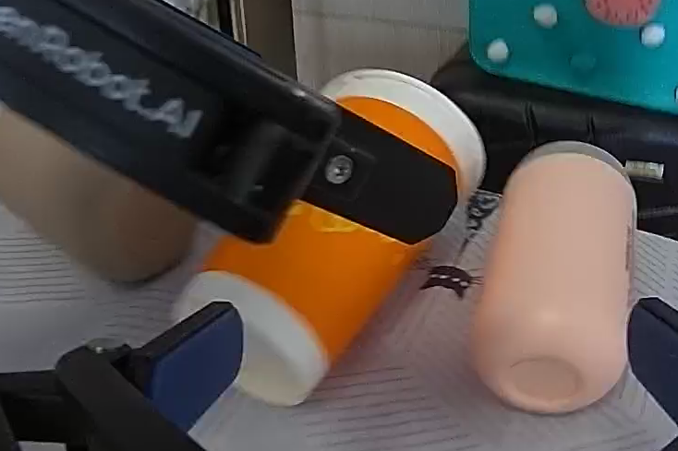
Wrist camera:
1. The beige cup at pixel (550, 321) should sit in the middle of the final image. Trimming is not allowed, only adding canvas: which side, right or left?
Right.
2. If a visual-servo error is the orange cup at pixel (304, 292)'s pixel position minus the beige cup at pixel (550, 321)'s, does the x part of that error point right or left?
Left.
